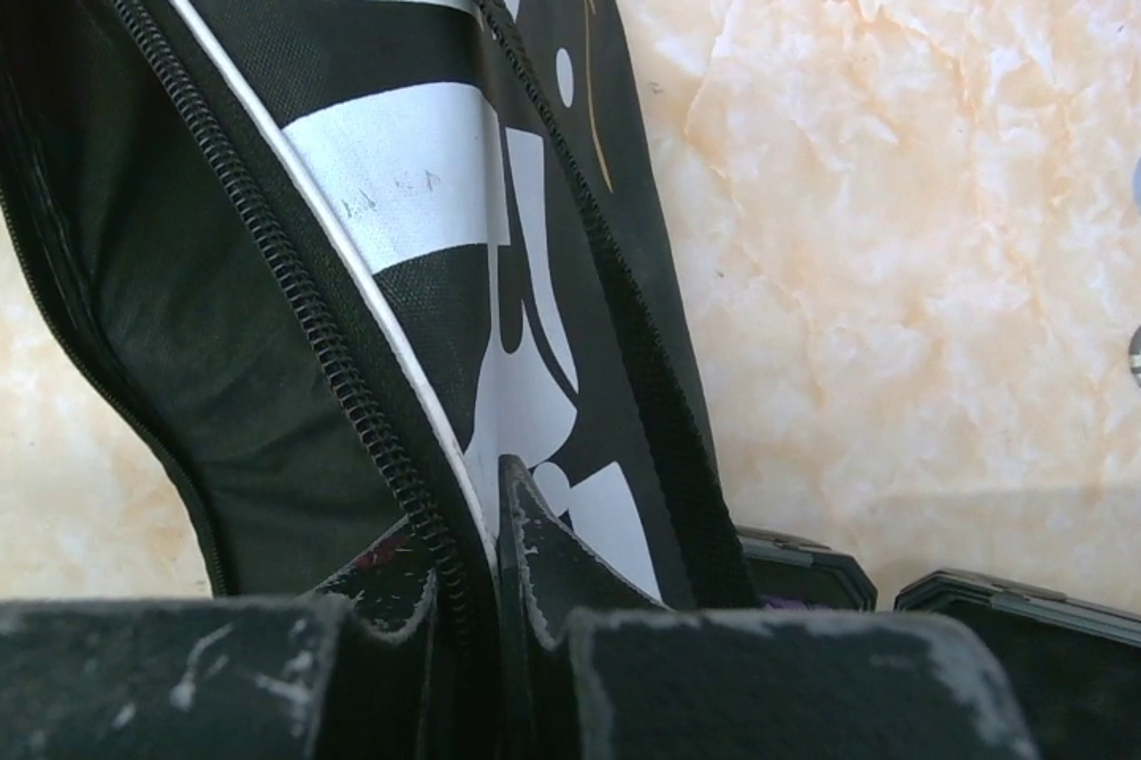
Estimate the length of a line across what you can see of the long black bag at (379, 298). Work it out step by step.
Actual span: about 25.3 cm
Opposite edges: (80, 368), (664, 232)
Span in the image = sqrt((664 - 80)^2 + (368 - 232)^2) = 600 px
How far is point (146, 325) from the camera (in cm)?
28.9
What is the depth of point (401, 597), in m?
0.079
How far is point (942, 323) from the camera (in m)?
0.305
